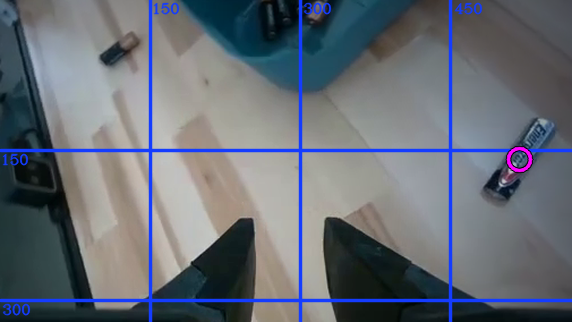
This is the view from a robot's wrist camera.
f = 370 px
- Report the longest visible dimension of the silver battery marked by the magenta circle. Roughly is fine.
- 0.05 m
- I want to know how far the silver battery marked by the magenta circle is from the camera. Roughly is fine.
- 0.20 m
